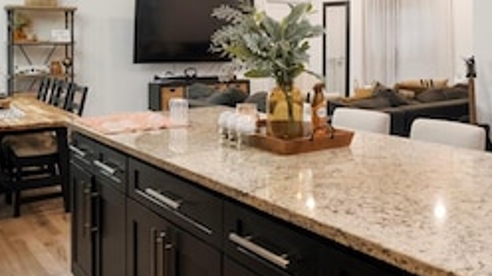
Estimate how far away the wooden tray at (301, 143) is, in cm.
213.9
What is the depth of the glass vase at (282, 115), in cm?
213.5
